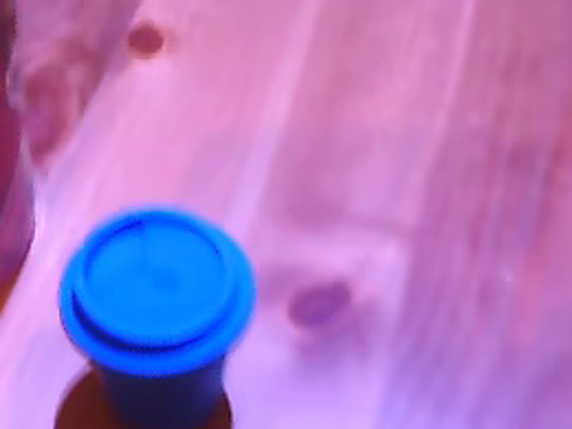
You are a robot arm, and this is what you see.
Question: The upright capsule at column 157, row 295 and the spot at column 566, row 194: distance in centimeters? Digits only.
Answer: 12.7

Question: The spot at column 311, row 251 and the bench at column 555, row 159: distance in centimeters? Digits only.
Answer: 7.3

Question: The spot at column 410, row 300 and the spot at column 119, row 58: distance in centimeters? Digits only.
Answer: 11.0

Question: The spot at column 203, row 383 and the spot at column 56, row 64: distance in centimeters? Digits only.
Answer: 12.6

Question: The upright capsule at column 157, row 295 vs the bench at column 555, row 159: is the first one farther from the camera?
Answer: no

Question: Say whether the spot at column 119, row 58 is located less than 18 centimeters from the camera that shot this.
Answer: no

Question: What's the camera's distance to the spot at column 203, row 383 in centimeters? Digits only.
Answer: 18.7

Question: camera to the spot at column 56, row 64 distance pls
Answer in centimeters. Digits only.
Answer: 27.7

